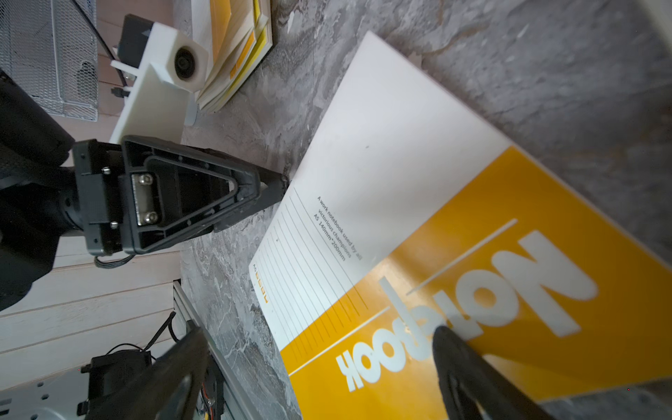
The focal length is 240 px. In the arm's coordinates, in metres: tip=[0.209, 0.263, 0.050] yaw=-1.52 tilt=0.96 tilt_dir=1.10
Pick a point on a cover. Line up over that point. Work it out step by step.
Cover: at (382, 152)
Spot straight below the gripper: (384, 312)
Gap right in the image ≈ -0.002 m
Gap up in the image ≈ 0.075 m
Image right, in the arm's axes = (cos(yaw), sin(yaw)) = (cos(-1.52), sin(-1.52)) = (0.051, -0.999)
Image up, in the arm's axes = (-sin(yaw), cos(yaw)) = (0.999, 0.051)
Move = gap right · image right + gap up · image up = -0.002 · (0.051, -0.999) + 0.075 · (0.999, 0.051) = (0.075, 0.006) m
Goal = tip + move = (0.209, 0.263) + (0.075, 0.006) = (0.284, 0.269) m
Length of the move = √(0.075² + 0.006²) = 0.075 m
Lined up before moving (within 0.02 m)? 0.075 ≥ 0.02, so no
